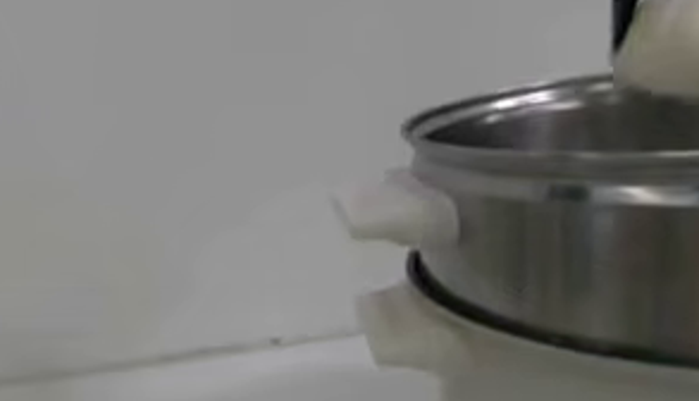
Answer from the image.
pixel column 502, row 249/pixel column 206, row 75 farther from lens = pixel column 206, row 75
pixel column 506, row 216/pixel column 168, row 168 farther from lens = pixel column 168, row 168
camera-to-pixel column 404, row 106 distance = 0.694 metres
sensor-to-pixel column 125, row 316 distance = 0.685 metres
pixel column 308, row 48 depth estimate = 0.668 metres
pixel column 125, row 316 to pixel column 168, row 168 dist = 0.141 metres
